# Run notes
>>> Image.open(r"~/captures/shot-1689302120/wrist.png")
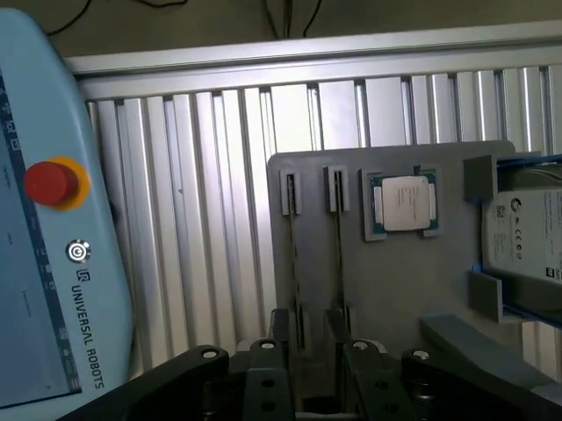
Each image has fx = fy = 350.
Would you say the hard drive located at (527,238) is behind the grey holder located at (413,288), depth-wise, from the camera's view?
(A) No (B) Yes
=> A
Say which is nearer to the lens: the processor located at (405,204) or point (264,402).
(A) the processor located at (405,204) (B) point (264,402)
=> B
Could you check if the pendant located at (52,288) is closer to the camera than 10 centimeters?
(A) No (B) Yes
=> A
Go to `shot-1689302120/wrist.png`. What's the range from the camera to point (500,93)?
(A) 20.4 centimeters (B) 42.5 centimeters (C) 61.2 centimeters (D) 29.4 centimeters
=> D
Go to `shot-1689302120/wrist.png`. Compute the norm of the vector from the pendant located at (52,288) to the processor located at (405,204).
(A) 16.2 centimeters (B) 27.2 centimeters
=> B
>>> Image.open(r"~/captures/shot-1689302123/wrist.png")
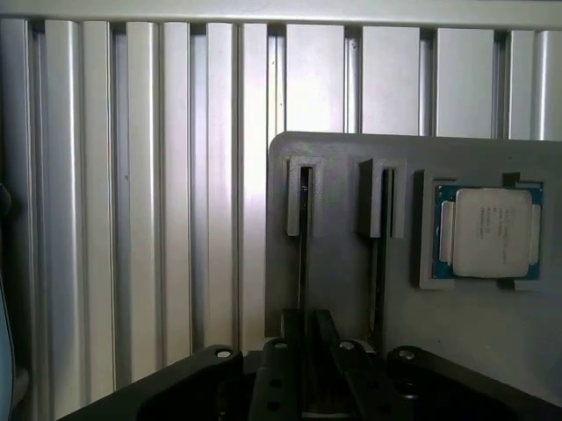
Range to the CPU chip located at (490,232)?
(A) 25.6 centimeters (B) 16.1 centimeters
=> B
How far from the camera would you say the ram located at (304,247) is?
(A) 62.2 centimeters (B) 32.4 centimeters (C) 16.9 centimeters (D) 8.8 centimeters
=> C
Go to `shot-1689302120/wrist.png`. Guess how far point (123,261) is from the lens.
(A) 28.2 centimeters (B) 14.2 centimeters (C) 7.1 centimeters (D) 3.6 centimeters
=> A
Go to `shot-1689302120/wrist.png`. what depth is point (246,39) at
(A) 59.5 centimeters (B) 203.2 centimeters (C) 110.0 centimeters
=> C
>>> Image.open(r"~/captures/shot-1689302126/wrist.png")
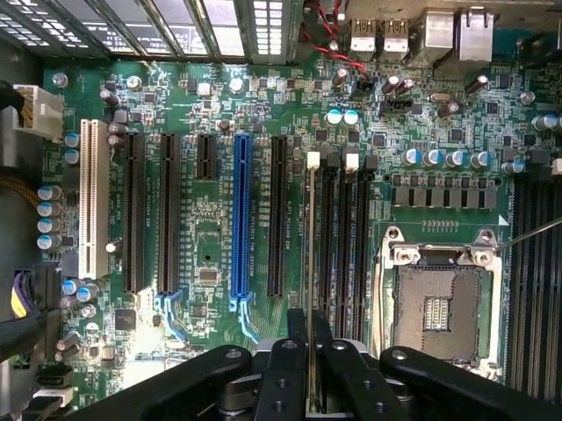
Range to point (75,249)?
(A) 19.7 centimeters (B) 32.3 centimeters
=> A
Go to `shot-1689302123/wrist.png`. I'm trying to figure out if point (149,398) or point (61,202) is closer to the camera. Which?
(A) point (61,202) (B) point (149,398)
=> B
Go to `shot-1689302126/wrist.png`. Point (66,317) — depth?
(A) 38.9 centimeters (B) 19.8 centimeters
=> B
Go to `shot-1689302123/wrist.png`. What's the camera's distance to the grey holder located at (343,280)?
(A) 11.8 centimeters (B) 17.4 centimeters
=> B
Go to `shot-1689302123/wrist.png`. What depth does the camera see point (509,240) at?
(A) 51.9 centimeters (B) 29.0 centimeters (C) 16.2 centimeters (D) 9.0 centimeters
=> C
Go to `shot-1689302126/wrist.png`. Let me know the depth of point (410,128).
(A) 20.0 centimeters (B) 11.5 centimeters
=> A
